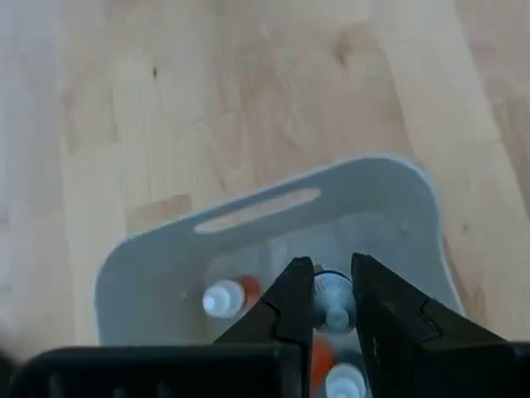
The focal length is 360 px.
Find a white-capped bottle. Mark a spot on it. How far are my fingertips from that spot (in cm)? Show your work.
Where the fingertips would meet: at (328, 265), depth ~ 11.0 cm
White-capped bottle: at (330, 301), depth ~ 9.3 cm
Ahead = object depth - fingertip depth = 9.3 - 11.0 = -1.7 cm
Right of the fingertips ~ -0.1 cm
Down from the fingertips ~ 0.7 cm
Total distance = sqrt(ahead**2 + right**2 + down**2) = sqrt((-1.7)**2 + (-0.1)**2 + 0.7**2) = 1.8 cm
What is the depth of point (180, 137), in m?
0.242
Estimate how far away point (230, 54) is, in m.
0.247
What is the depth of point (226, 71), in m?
0.245
